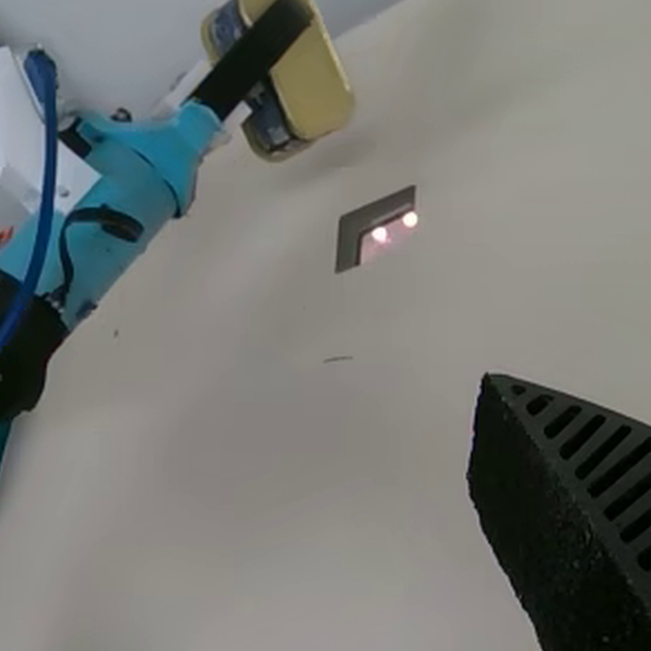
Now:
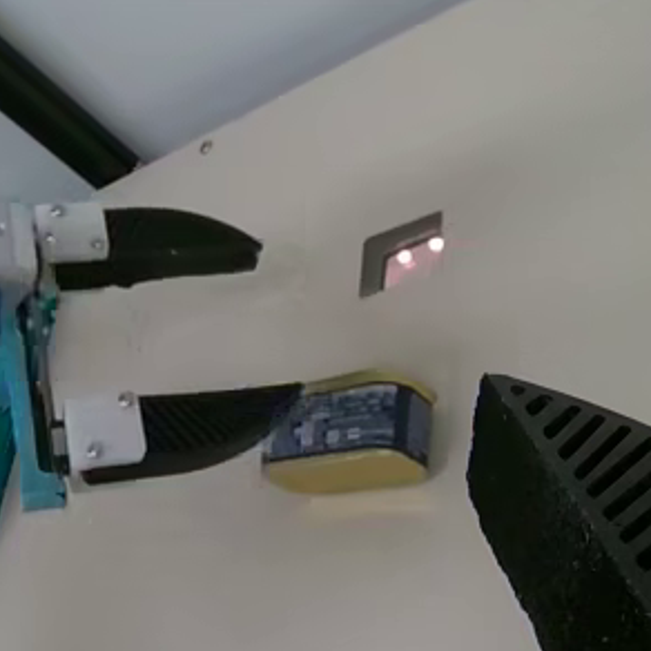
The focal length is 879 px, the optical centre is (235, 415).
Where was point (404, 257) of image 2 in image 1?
[379, 234]
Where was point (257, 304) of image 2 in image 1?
[235, 283]
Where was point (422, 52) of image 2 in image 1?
[394, 34]
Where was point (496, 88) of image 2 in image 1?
[465, 63]
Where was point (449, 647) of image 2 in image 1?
[427, 607]
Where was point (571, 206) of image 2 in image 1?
[539, 173]
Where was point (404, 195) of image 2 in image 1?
[378, 172]
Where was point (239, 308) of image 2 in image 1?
[220, 291]
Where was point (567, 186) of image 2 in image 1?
[535, 154]
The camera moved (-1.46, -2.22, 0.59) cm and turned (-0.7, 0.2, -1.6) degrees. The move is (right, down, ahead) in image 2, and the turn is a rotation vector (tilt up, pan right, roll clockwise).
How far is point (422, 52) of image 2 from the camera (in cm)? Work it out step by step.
Same point in image 1: (394, 34)
Lens distortion: small
Without the rotation = (394, 34) rotated by (0.7, -0.2, 1.6) degrees = (402, 26)
Parallax in y = 26 - 52 = -26 px
Pixels from centre = 26 - 415 = -389 px
Depth = (focal length * move down - pixels from centre * move ahead) / parallax = (879 * (-2.22) - (-389) * 0.59) / (-26) = (-1951.38 - (-229.51)) / (-26) = -1721.87 / (-26) = 66.2 cm
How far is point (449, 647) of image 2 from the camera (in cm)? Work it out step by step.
Same point in image 1: (427, 607)
Lens distortion: small
Without the rotation = (427, 607) rotated by (0.7, -0.2, 1.6) degrees = (418, 601)
Parallax in y = 601 - 647 = -46 px
Pixels from centre = 601 - 415 = 186 px
Depth = (focal length * move down - pixels from centre * move ahead) / parallax = (879 * (-2.22) - 186 * 0.59) / (-46) = (-1951.38 - 109.74) / (-46) = -2061.12 / (-46) = 44.8 cm
